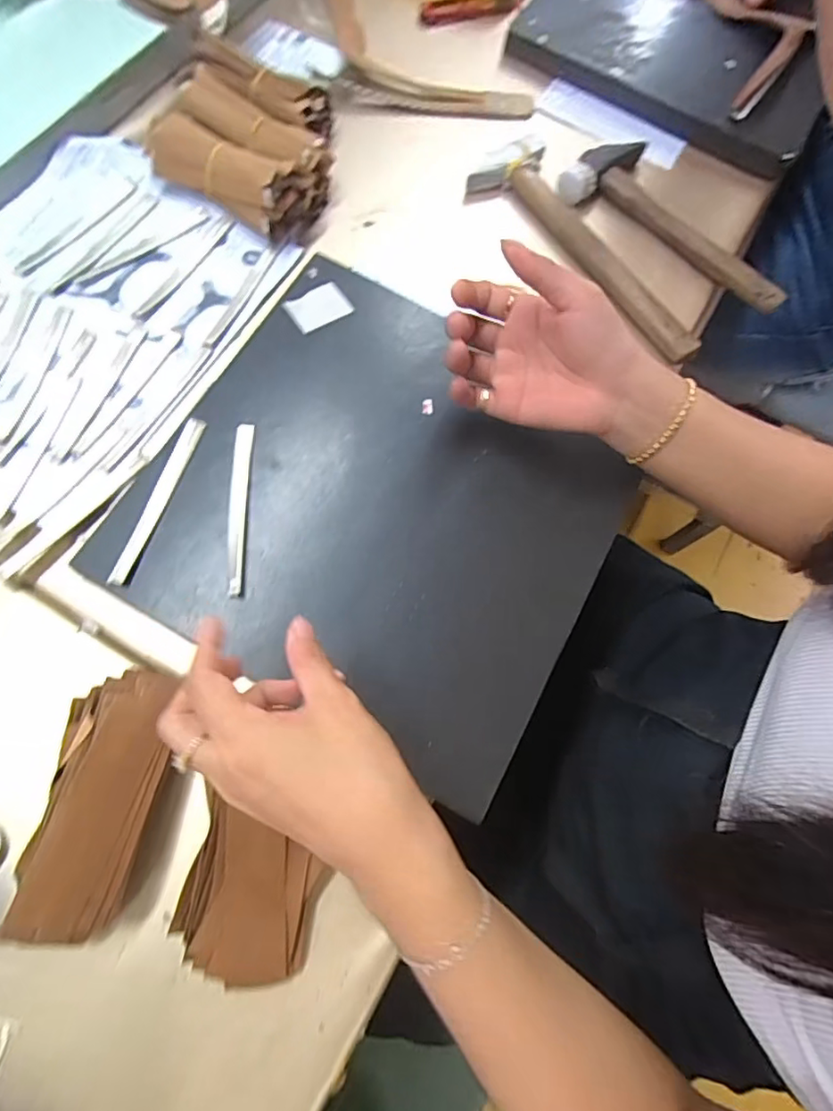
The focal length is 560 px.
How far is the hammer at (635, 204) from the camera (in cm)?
49.2
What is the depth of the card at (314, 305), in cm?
42.6
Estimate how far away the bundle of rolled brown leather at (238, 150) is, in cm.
46.9
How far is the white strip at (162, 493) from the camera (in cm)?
37.3
